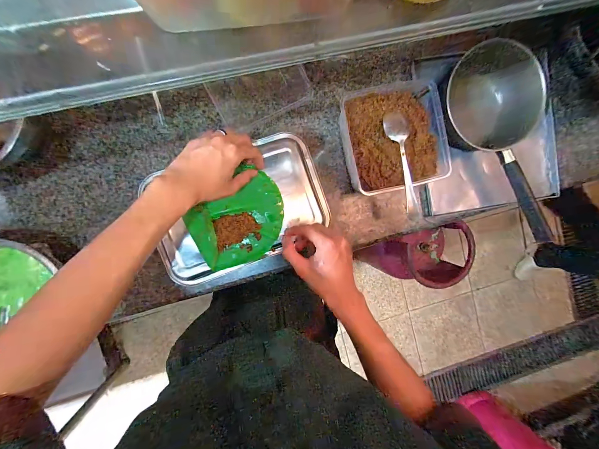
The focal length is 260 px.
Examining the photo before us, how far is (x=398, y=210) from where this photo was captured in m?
0.517

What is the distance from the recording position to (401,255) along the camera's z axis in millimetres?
1018

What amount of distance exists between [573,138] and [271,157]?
0.650 metres

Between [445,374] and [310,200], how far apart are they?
165.7 cm

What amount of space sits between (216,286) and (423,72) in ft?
1.776

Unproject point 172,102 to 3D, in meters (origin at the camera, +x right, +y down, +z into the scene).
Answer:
(-0.217, -0.210, 0.453)

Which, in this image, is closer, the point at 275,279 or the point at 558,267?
the point at 275,279

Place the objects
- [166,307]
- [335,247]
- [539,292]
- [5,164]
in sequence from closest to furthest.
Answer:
[335,247], [5,164], [166,307], [539,292]

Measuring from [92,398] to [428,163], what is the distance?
1.453 m

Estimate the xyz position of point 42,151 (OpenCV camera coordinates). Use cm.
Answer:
(-41.6, -11.8, 42.9)

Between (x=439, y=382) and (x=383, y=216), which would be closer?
(x=383, y=216)

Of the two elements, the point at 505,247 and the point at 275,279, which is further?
the point at 505,247

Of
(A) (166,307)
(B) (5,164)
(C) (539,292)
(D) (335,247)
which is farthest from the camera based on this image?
(C) (539,292)

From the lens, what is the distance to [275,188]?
0.443 metres

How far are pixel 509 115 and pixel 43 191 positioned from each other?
828 millimetres

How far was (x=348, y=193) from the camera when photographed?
19.84 inches

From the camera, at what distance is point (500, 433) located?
1400 mm

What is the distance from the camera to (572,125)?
573 mm

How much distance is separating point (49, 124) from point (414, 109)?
1.946 feet

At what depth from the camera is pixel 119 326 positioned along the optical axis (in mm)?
1294

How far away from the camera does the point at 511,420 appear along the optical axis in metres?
1.403

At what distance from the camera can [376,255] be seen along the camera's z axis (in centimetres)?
110.1

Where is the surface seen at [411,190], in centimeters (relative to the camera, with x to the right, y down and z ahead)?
(18.2, -5.5, 43.0)
